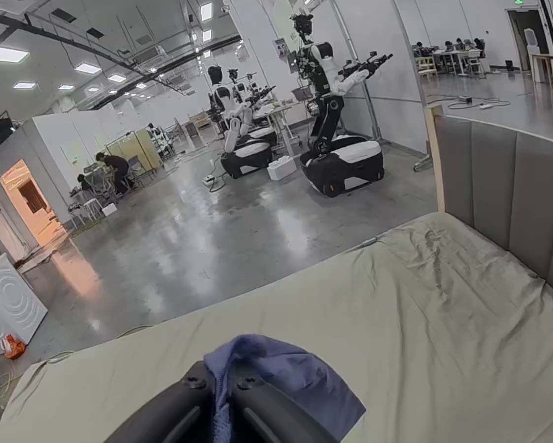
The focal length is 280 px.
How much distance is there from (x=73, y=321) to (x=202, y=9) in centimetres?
703.8

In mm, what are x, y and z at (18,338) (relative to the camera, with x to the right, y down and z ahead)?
(-2427, 1092, 1693)

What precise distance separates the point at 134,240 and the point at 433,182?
3.359 m

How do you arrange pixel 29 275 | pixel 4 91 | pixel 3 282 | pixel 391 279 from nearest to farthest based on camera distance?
pixel 391 279
pixel 3 282
pixel 29 275
pixel 4 91

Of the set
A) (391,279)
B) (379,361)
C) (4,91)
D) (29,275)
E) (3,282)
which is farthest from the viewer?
(4,91)

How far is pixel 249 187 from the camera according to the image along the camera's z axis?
340.0 cm

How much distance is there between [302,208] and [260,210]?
472mm

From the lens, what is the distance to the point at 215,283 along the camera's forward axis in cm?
186.2

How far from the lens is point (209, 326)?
0.819 metres

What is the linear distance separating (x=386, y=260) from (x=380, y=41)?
7.631 feet

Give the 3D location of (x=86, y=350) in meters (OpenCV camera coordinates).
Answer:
(-0.746, 0.516, 0.851)

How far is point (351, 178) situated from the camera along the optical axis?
2.325m

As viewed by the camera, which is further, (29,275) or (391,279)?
(29,275)

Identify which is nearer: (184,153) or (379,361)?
(379,361)

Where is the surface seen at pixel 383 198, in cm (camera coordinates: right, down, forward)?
(84.6, -18.8, 212.7)

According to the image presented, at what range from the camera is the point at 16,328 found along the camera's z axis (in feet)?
5.593

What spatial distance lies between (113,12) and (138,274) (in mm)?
7427

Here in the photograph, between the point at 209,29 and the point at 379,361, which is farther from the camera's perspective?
the point at 209,29

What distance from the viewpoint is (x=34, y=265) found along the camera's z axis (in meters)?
4.252

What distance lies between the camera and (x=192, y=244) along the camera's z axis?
254.0 centimetres

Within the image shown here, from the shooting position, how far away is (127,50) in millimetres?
6236

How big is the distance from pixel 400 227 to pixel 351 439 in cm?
74.3

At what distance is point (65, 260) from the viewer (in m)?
3.675
